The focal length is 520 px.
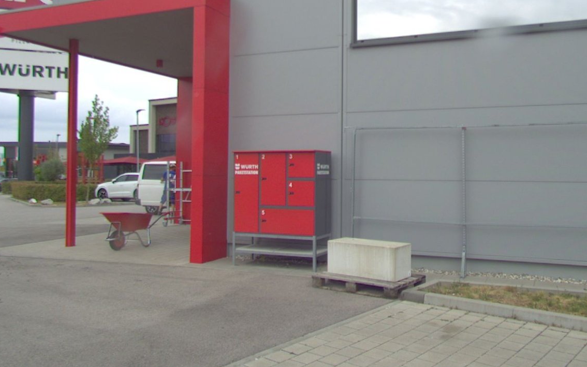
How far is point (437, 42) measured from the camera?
23.2ft

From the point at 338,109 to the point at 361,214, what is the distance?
1592 mm

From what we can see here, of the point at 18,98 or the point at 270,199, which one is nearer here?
the point at 270,199

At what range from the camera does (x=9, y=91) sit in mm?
49252

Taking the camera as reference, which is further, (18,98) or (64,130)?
(18,98)

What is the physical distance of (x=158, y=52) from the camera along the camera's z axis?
37.8ft

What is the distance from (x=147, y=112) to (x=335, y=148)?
53.1 meters

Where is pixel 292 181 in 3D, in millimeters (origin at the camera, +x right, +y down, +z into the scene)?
(8, -32, 7469)

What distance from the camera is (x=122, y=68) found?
13.1 m

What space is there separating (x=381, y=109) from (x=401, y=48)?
913 millimetres

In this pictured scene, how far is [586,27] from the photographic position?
612 centimetres

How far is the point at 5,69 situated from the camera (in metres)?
49.2

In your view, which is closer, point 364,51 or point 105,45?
point 364,51

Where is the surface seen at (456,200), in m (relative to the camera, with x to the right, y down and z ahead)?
(2.27, 0.23, 6.99)

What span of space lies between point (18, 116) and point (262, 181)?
163ft

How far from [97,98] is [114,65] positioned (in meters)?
18.8

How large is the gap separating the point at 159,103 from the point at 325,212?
52090mm

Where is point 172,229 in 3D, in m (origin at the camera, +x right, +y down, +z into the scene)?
(-3.12, 1.15, 14.12)

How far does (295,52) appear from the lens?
8119 millimetres

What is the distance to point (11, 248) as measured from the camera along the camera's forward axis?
11.1 metres

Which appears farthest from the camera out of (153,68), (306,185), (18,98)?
(18,98)

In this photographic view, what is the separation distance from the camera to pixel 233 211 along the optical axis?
28.7 feet

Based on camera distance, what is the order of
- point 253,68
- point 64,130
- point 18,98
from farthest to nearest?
point 18,98 → point 64,130 → point 253,68
